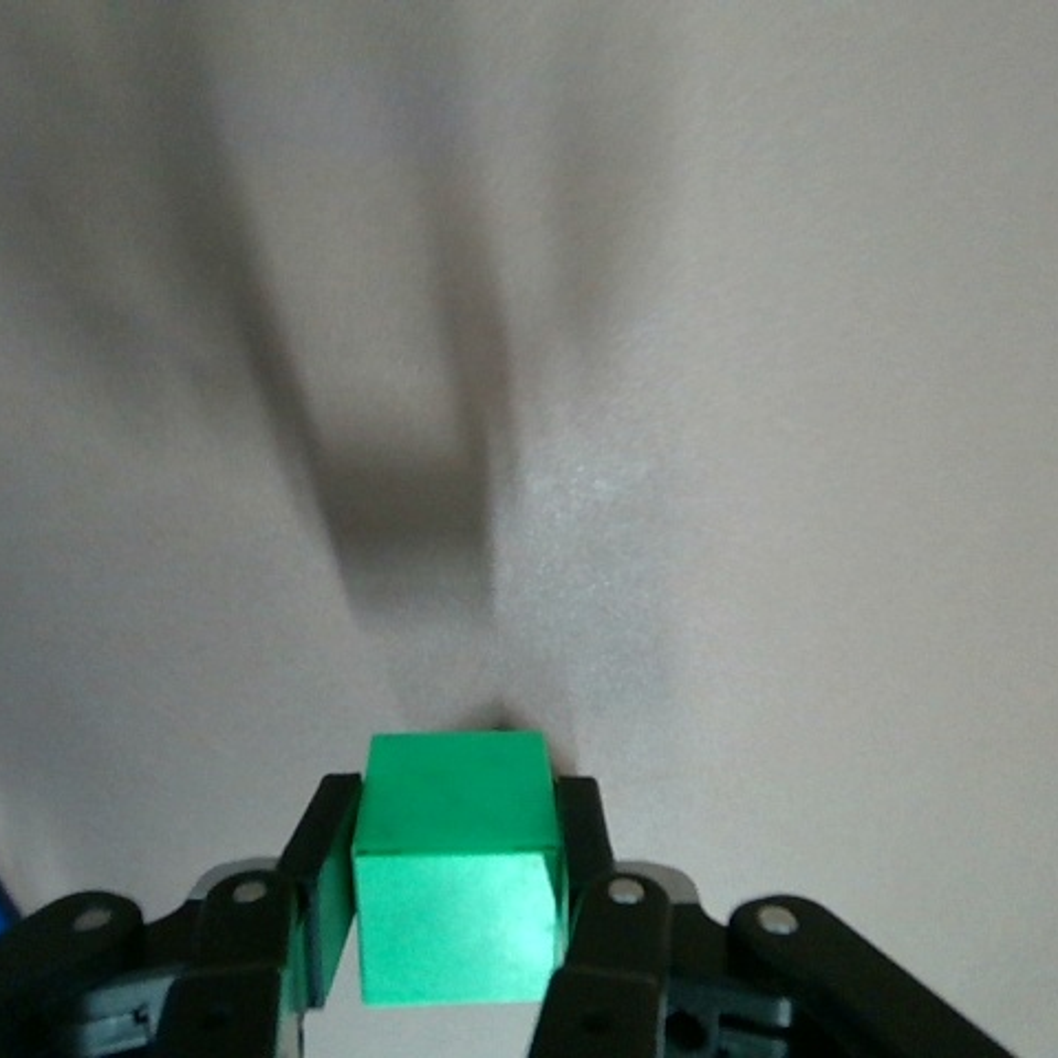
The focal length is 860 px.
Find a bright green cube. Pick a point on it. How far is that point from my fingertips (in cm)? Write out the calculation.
Where the fingertips would meet: pixel (459, 861), depth ≈ 16.4 cm
Bright green cube: pixel (459, 860), depth ≈ 13.4 cm
Ahead = object depth - fingertip depth = 13.4 - 16.4 = -3.0 cm
Right of the fingertips ≈ 0.2 cm
Down from the fingertips ≈ -1.1 cm
Straight-line distance = sqrt(ahead^2 + right^2 + down^2) = sqrt((-3.0)^2 + 0.2^2 + (-1.1)^2) = 3.2 cm
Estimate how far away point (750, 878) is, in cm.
26.9
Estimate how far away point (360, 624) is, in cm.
20.9
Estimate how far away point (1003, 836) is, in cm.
26.1
